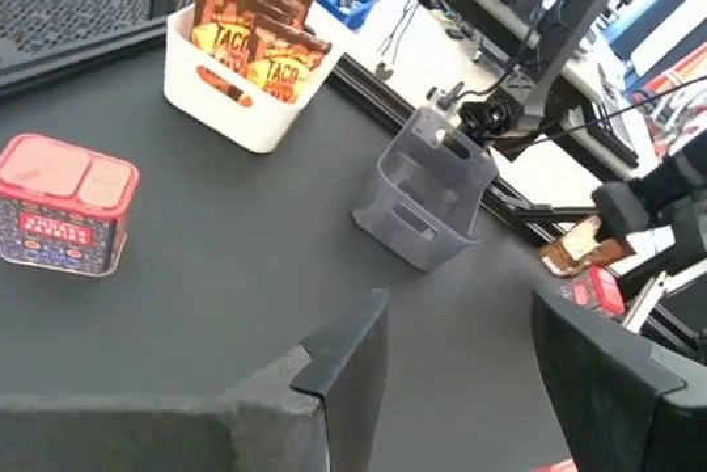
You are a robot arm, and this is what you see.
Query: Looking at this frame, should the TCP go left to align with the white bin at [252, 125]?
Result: yes
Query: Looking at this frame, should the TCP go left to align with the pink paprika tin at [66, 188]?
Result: yes
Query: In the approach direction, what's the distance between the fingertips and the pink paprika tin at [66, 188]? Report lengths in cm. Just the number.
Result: 14.9
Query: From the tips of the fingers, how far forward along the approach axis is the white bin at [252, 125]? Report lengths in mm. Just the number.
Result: 346
